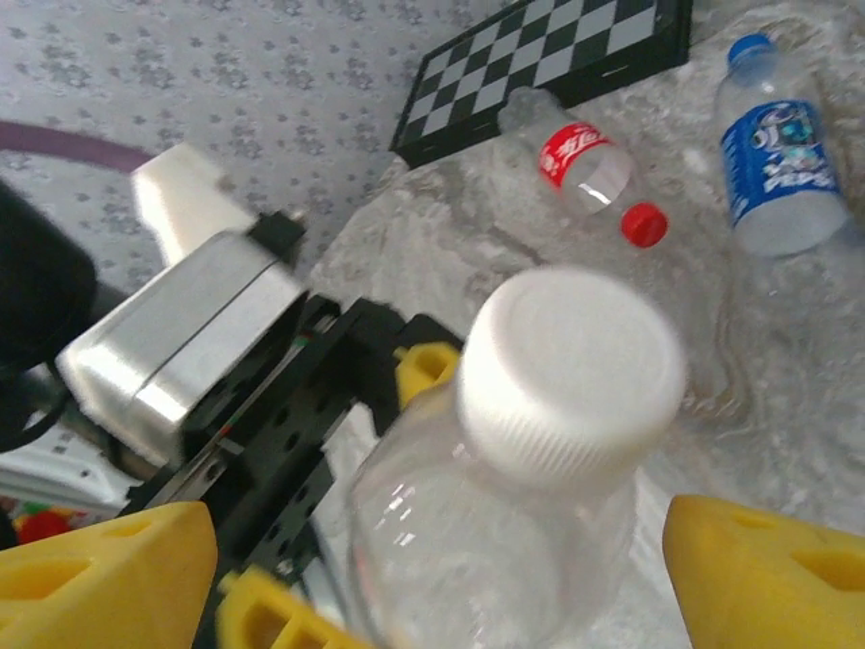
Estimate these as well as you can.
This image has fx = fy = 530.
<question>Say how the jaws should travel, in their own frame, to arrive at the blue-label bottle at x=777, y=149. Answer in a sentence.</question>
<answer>It's 0.202 m right, 0.034 m up and 0.252 m forward in the gripper's frame.</answer>
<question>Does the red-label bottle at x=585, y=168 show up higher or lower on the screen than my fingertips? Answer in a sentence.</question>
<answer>In the image, the red-label bottle at x=585, y=168 appears higher than the fingertips.</answer>
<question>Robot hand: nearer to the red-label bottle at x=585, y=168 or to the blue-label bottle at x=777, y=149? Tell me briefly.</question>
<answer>The blue-label bottle.</answer>
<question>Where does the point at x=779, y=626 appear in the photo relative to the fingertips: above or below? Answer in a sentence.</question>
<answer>The point at x=779, y=626 appears below the fingertips in the photo.</answer>
